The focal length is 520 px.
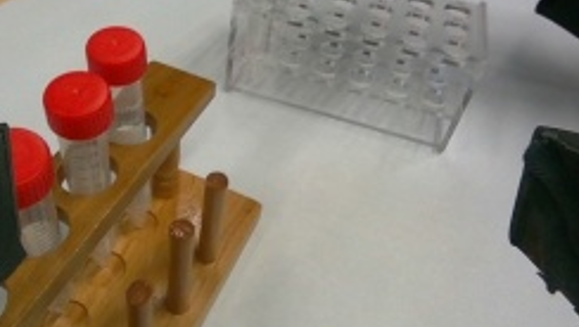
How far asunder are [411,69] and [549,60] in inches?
7.83

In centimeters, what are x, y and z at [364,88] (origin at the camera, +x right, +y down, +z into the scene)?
(4.7, -4.9, 34.1)

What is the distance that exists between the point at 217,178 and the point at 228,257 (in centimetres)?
5.8

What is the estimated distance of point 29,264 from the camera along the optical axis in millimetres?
157

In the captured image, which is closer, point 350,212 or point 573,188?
point 573,188

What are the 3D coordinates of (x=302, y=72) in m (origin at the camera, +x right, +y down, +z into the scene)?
(0.008, -0.061, 0.343)

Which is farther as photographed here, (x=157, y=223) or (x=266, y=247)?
(x=266, y=247)

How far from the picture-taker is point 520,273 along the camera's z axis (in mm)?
299

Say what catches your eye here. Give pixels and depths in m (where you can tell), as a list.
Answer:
- wooden rack (181, 233): 0.192 m
- clear plastic rack (359, 60)

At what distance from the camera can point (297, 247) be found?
0.937ft

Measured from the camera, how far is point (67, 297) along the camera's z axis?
221 millimetres

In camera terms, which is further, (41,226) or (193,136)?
(193,136)

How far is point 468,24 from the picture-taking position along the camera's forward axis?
1.119ft

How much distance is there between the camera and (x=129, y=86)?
0.175 m

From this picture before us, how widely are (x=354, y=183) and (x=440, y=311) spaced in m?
0.087

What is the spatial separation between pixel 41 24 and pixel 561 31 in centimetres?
45.7

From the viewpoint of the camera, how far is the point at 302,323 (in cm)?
25.6

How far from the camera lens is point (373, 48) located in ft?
1.044
